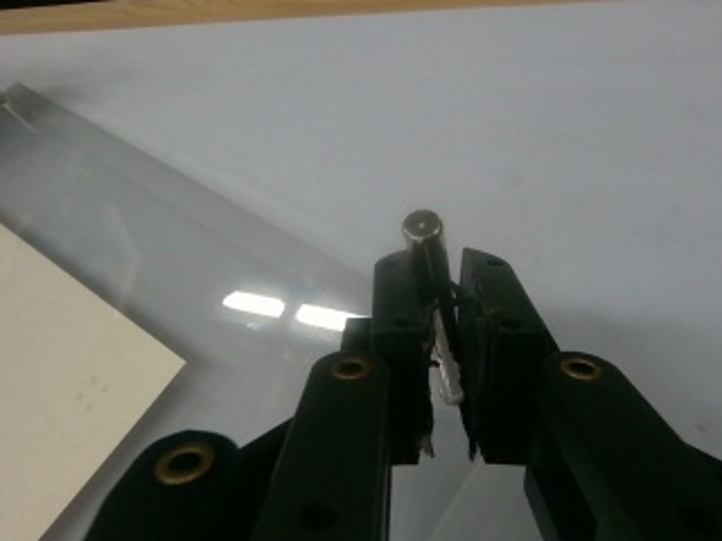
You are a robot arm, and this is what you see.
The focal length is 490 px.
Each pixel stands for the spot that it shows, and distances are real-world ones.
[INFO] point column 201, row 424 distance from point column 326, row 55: 205 millimeters
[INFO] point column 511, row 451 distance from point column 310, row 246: 127 millimeters
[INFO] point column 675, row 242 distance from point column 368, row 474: 144 millimeters
